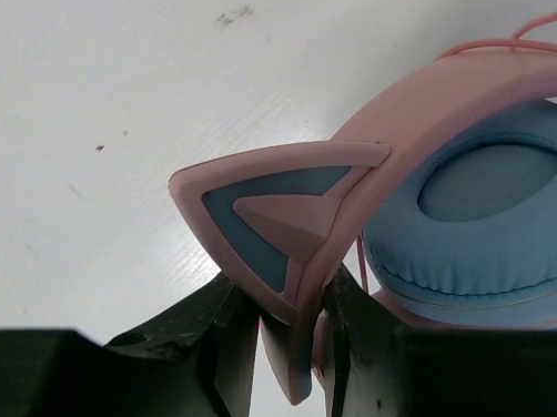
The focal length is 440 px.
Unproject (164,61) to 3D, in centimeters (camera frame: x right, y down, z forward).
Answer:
(-7.8, -10.1, 30.5)

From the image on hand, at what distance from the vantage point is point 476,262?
0.111 metres

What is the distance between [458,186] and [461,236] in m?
0.020

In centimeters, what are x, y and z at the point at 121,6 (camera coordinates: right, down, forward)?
(-10.6, -13.8, 30.3)

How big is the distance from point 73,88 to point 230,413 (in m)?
0.295

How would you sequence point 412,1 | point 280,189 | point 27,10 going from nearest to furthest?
point 280,189
point 412,1
point 27,10

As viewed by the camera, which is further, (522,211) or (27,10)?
(27,10)

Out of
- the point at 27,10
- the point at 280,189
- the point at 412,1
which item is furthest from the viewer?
the point at 27,10

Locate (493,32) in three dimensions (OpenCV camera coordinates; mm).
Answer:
(135, -111, 264)

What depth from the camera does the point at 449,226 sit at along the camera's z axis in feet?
0.392

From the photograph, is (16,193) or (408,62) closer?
(408,62)

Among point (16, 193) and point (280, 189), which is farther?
point (16, 193)

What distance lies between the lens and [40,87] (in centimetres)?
32.5

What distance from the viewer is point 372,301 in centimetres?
9.7

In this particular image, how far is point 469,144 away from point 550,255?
0.044 m

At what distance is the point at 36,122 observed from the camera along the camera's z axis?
0.332m

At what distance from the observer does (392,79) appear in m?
0.280

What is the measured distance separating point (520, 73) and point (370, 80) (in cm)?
17.8

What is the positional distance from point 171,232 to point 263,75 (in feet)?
0.434

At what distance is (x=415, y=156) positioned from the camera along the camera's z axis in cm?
10.6

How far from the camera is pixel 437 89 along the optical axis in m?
0.117

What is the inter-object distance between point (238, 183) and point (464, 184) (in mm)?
72

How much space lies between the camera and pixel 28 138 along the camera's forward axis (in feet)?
1.101
